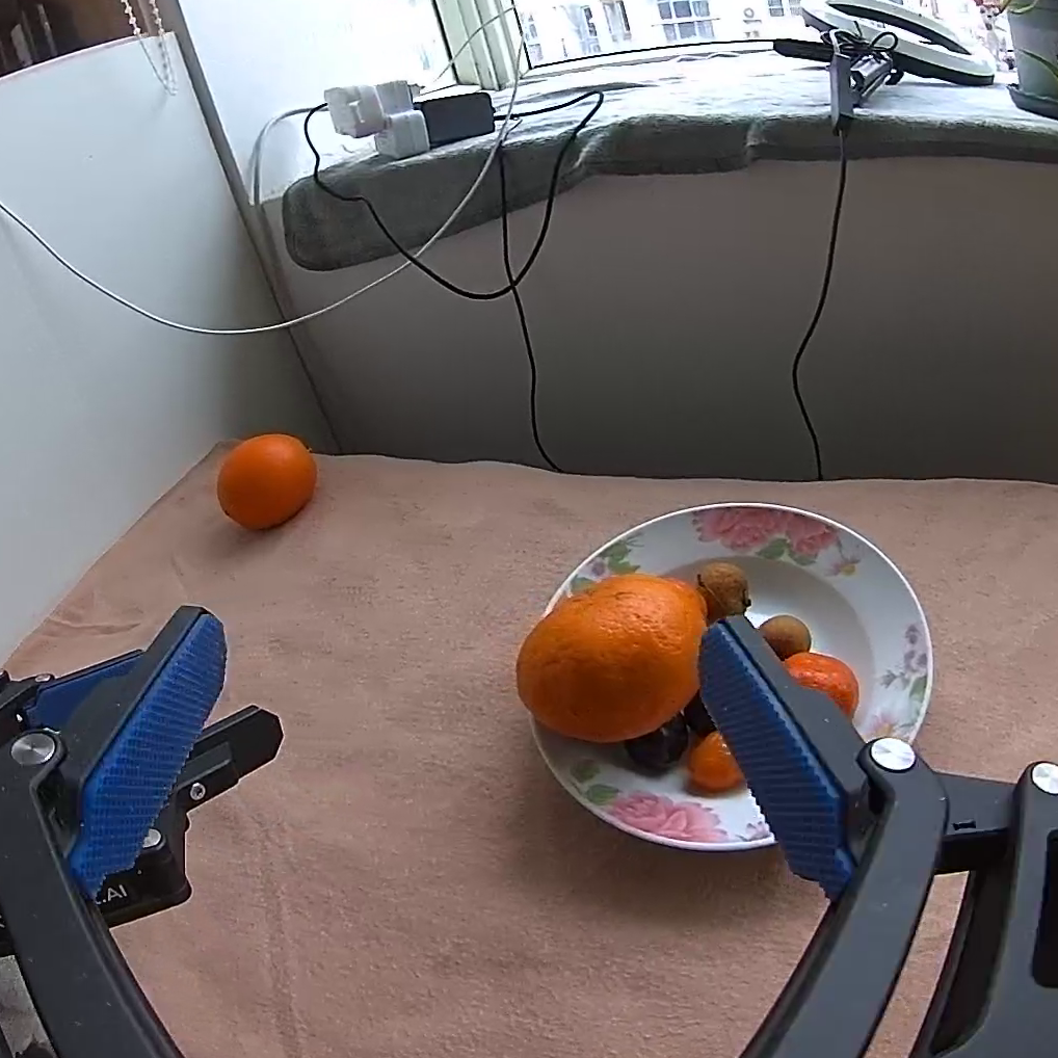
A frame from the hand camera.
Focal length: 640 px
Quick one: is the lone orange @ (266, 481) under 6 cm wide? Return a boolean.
False
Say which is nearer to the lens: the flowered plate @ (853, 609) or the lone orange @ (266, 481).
The flowered plate.
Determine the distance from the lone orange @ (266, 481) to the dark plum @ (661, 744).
About 31.3 cm.
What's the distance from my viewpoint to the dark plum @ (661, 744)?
About 22.6 cm.
